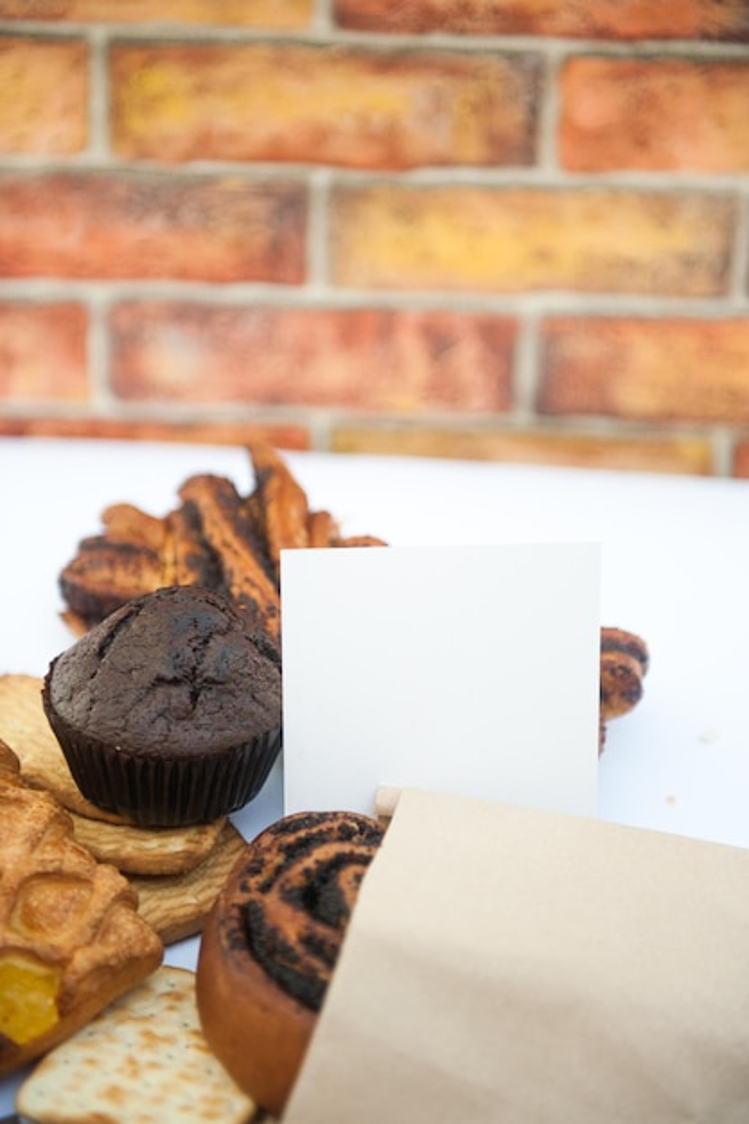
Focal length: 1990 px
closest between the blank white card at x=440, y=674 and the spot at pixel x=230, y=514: the blank white card at x=440, y=674
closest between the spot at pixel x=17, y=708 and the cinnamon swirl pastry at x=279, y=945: the cinnamon swirl pastry at x=279, y=945
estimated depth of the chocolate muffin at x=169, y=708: 61 centimeters
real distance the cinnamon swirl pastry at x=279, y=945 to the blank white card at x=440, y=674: 11 centimeters
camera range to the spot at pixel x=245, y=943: 54 centimeters
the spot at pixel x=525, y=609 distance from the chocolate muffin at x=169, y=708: 11 centimeters
